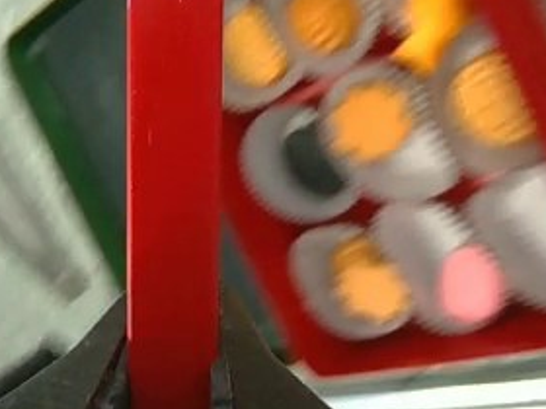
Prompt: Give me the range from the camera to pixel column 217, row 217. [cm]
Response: 9.7

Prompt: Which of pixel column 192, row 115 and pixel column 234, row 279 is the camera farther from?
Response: pixel column 234, row 279

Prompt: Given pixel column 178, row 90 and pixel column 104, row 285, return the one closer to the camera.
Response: pixel column 178, row 90

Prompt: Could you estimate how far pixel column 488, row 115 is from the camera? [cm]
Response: 39.9

